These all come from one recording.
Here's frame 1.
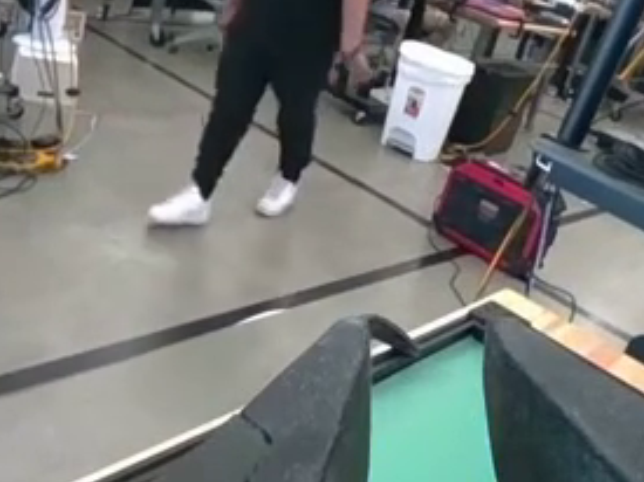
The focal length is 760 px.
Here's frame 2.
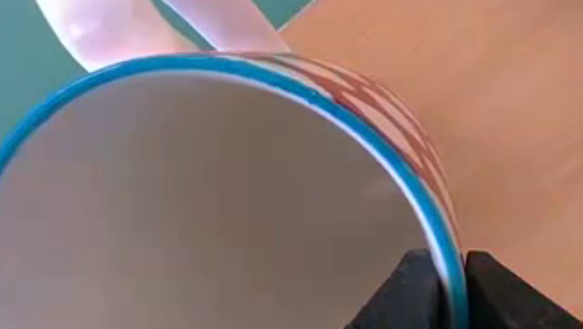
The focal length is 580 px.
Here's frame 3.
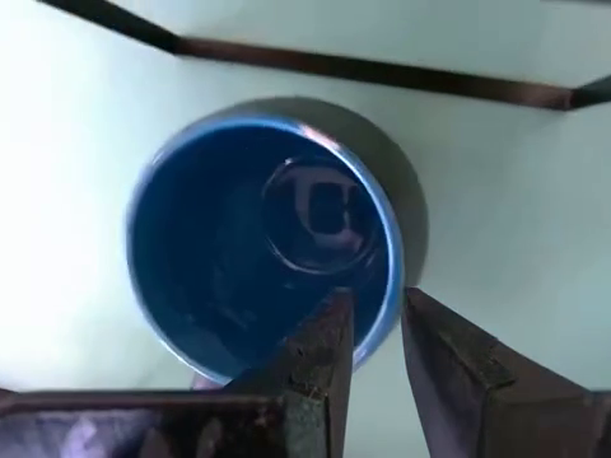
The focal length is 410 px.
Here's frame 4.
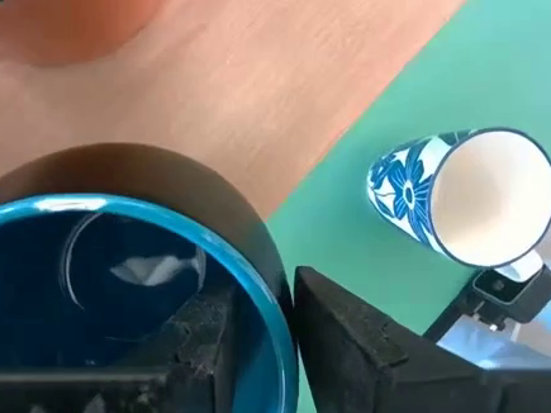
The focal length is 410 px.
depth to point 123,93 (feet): 0.5
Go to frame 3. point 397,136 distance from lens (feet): 0.7
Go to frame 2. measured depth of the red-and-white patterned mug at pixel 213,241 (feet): 0.5
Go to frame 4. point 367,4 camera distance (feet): 0.6
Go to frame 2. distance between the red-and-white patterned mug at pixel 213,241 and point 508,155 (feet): 0.4
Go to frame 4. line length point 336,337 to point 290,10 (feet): 0.5
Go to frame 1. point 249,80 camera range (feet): 8.5
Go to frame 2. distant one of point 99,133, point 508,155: point 508,155
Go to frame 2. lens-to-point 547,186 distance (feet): 0.7
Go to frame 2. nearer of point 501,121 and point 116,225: point 116,225
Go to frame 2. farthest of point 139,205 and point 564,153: point 564,153
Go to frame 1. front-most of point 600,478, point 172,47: point 600,478
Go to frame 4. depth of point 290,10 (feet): 0.6
